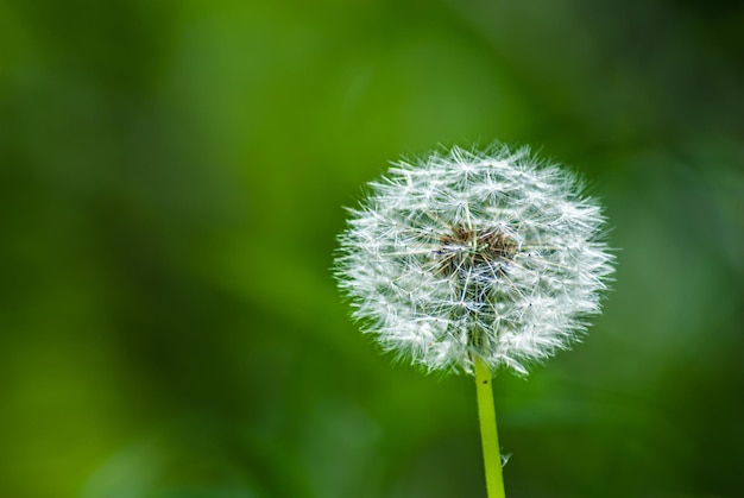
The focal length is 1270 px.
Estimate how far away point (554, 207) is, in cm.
22.5
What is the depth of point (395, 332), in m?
0.22
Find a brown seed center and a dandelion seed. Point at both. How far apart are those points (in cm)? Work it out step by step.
Brown seed center: pixel (474, 251), depth ≈ 20.4 cm
Dandelion seed: pixel (475, 260), depth ≈ 20.3 cm
Difference across the image ≈ 0.2 cm
Depth difference = 20.4 - 20.3 = 0.1 cm
Distance = sqrt(difference across the image^2 + depth difference^2) = sqrt(0.2^2 + 0.1^2) = 0.2 cm
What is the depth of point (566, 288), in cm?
21.5
